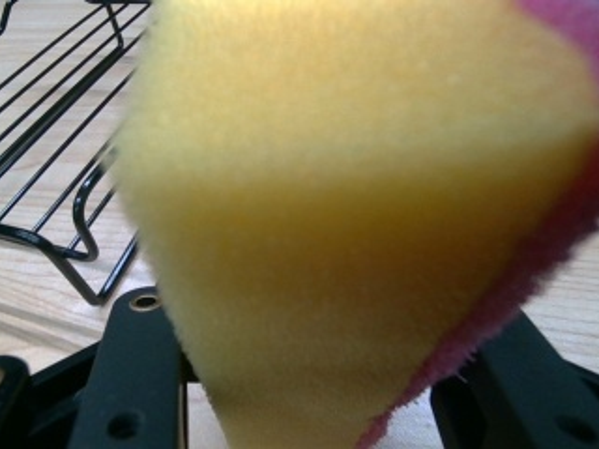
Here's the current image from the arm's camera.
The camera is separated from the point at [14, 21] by 33.6cm.
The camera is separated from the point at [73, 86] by 25.8cm.
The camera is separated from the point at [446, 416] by 7.4cm.
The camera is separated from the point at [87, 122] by 23.2cm.
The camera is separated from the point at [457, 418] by 7.3cm.
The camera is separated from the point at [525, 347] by 7.0cm.
